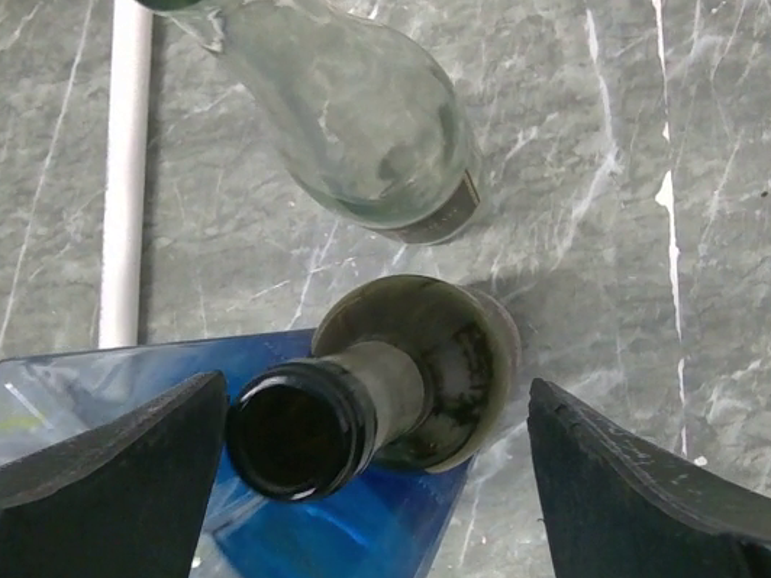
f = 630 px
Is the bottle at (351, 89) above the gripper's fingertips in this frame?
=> Yes.
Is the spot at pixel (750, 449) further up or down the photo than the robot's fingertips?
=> In the photo, the spot at pixel (750, 449) appears further down.
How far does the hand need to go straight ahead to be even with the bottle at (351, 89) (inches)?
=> The bottle at (351, 89) is 4.0 in ahead.
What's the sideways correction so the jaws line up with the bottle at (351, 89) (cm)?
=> About 1.1 cm left.
